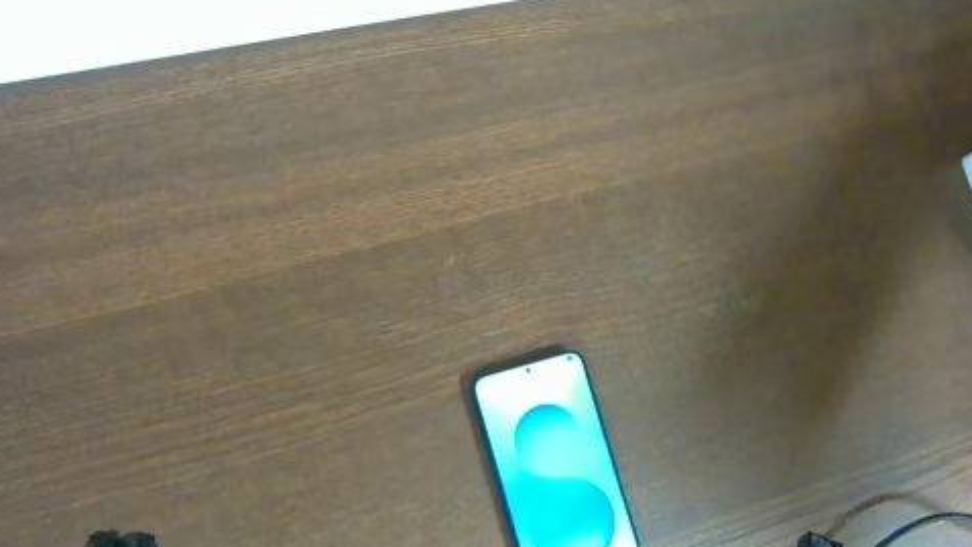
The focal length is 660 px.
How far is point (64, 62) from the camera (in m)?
0.386
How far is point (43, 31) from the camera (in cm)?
36.0
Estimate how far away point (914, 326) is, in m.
0.499
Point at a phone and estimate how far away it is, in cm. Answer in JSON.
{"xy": [537, 403], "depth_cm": 41.6}
